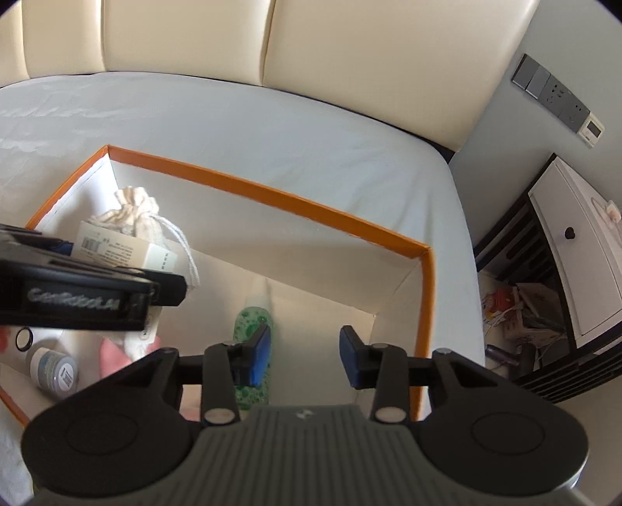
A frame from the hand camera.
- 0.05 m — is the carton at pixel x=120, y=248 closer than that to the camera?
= no
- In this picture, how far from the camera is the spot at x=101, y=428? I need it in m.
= 0.043
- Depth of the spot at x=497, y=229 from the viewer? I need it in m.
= 0.756
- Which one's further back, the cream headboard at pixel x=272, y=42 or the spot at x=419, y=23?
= cream headboard at pixel x=272, y=42
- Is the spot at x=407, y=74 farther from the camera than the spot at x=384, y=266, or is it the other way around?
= spot at x=407, y=74
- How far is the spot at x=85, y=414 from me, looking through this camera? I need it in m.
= 0.046
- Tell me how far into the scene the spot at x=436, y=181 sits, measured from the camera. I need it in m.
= 0.463
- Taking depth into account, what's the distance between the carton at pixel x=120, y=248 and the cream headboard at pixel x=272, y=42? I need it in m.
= 0.526
